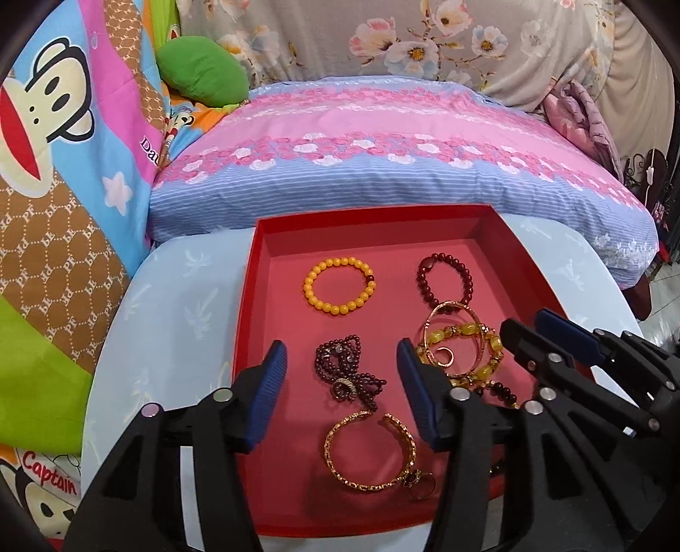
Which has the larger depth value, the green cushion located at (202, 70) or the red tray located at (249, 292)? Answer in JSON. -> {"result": "green cushion"}
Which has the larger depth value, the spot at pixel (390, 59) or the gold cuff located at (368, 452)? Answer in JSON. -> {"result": "spot at pixel (390, 59)"}
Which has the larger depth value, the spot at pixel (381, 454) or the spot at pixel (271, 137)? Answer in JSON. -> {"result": "spot at pixel (271, 137)"}
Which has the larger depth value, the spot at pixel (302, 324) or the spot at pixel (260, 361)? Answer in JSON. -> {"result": "spot at pixel (302, 324)"}
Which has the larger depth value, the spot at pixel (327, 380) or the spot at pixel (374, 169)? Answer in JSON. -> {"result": "spot at pixel (374, 169)"}
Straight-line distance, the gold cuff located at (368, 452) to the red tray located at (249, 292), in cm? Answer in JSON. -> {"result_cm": 14.2}
